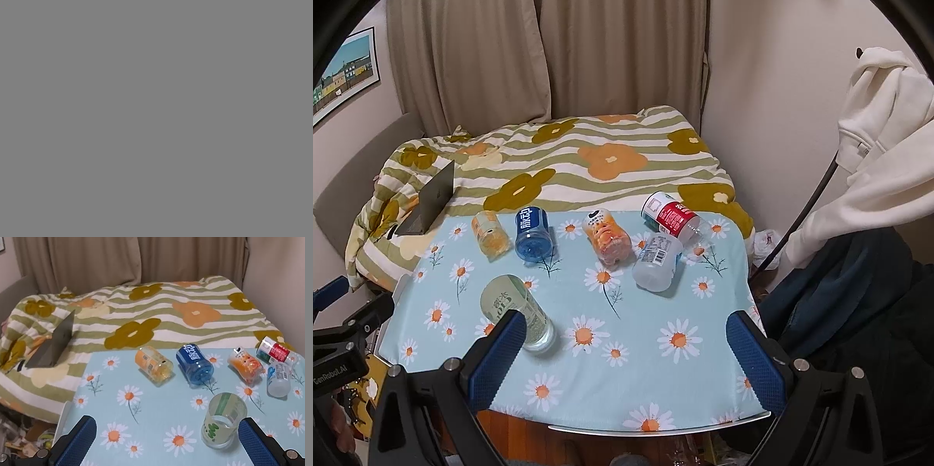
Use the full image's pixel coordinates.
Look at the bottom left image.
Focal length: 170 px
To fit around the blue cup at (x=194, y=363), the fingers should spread 63 millimeters.
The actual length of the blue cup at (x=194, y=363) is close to 107 millimeters.
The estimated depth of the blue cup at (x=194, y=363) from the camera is 370 millimeters.
